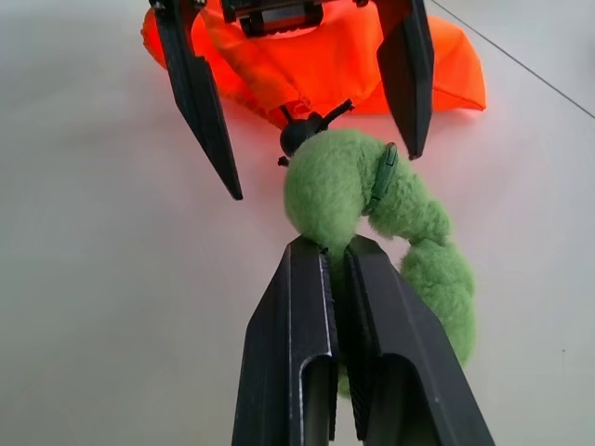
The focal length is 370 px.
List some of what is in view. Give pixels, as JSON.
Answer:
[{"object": "fuzzy green ring", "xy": [358, 187]}]

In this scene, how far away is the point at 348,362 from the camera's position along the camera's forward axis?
7.1 centimetres

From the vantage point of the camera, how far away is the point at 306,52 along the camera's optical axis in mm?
189

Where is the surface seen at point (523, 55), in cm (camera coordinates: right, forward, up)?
(19.4, 30.4, 14.1)

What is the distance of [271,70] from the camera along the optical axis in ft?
0.590

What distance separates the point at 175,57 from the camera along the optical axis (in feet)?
0.433

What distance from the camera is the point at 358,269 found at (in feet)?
0.243

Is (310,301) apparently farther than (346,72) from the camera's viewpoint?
No

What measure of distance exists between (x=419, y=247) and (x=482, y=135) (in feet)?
0.572

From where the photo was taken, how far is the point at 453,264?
97 mm

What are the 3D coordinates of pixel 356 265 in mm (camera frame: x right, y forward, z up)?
(13, 76, -9)

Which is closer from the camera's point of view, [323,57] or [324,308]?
[324,308]

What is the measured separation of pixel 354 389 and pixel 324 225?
0.035 meters

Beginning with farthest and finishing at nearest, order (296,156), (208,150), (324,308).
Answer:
1. (208,150)
2. (296,156)
3. (324,308)

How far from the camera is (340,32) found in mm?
196

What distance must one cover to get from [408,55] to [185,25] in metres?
0.084

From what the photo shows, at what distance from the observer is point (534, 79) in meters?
0.286

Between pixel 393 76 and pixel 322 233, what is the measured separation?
9.9 cm
